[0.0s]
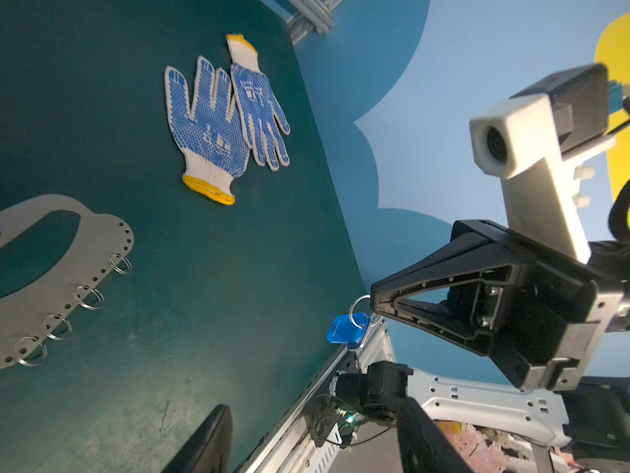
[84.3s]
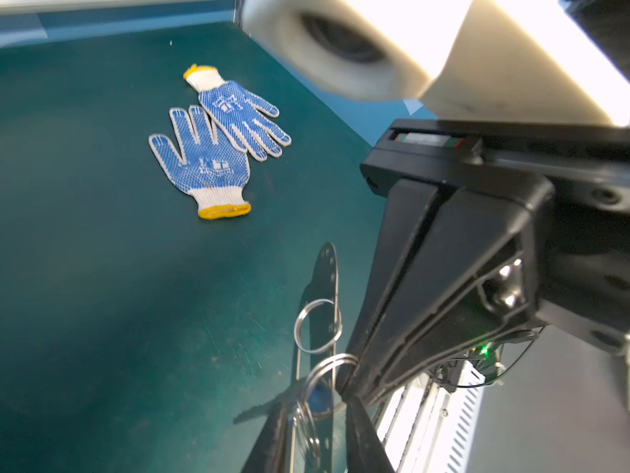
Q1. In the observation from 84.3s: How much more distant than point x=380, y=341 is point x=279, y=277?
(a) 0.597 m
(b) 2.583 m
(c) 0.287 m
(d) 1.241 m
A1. c

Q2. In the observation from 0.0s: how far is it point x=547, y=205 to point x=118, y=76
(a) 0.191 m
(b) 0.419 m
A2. b

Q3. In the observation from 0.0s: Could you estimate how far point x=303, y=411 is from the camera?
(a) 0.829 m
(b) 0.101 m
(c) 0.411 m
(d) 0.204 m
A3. c

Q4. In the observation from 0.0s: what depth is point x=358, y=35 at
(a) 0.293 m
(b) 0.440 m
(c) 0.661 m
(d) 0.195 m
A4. c

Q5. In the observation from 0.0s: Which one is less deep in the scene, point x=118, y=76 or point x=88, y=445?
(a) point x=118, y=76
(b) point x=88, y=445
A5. b

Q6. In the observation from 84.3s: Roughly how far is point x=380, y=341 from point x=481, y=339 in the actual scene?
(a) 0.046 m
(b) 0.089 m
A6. a

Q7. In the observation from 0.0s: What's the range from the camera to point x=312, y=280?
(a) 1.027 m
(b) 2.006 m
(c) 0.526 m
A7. c

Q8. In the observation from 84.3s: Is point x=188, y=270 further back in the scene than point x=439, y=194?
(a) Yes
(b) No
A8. a

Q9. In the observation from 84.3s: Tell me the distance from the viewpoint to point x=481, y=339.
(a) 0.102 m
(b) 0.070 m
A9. a

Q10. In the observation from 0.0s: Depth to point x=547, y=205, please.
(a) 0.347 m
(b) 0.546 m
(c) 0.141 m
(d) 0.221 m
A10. c

